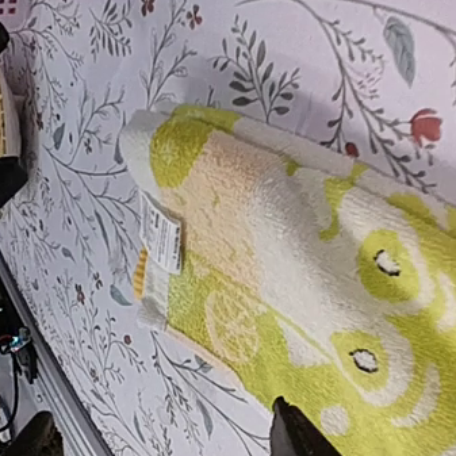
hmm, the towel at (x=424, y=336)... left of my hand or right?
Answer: With the gripper as reference, the towel at (x=424, y=336) sits to the right.
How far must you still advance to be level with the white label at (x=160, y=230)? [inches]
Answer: The remaining forward travel before the fingers are even with the white label at (x=160, y=230) is 5.0 inches.
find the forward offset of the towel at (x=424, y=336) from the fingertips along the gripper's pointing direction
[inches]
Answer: Along the tool axis, the towel at (x=424, y=336) sits beyond the tool tip by 1.0 inches.
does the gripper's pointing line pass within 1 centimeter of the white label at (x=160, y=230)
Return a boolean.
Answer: false
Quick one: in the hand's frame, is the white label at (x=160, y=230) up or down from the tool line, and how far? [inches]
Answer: The up/down offset of the white label at (x=160, y=230) from the tool axis, in the tool frame, is 0.8 inches down.
